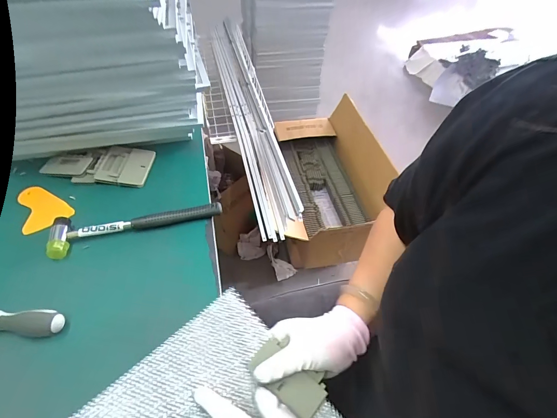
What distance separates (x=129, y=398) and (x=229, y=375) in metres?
0.106

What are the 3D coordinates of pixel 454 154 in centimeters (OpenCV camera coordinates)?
(14.3, -4.5, 25.1)

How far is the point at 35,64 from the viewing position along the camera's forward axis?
0.422 meters

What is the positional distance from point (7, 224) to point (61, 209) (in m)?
0.074

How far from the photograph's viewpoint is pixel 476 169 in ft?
0.770

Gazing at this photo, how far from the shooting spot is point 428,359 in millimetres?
248

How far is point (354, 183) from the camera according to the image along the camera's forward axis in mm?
1332

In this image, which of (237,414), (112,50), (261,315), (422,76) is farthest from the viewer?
(422,76)

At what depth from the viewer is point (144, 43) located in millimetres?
405

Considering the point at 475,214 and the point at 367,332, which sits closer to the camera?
the point at 475,214

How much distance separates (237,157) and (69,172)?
81.8 centimetres

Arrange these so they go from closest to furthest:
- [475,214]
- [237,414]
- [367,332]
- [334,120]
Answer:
1. [475,214]
2. [237,414]
3. [367,332]
4. [334,120]

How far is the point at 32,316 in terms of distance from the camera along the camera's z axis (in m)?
0.356

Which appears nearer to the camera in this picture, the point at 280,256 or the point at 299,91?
the point at 280,256

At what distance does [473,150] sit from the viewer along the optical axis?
0.236 m

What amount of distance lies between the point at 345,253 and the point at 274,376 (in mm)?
706

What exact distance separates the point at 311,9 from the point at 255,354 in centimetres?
142.9

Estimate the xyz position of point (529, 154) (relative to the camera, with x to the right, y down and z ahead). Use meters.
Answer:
(0.165, -0.036, 0.202)

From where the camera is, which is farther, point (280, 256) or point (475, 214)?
point (280, 256)

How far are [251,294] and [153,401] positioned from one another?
86.4cm

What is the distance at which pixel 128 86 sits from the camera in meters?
0.450

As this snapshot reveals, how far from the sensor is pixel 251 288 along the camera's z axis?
120.4cm

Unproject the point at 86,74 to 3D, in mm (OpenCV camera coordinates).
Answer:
(-266, -187, 427)
